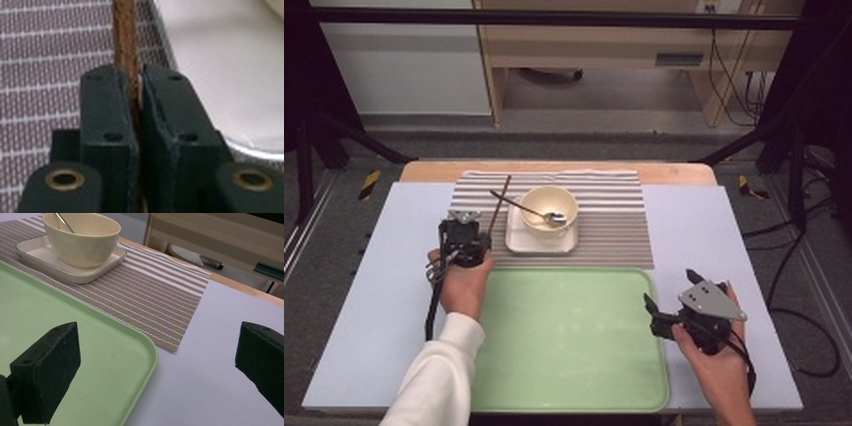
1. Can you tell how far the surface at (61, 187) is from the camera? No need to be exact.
About 70 millimeters
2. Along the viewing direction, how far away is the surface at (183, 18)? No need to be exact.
About 199 millimeters
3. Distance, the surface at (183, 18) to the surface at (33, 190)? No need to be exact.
About 144 millimeters
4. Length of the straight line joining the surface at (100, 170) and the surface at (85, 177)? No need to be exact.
About 6 millimeters
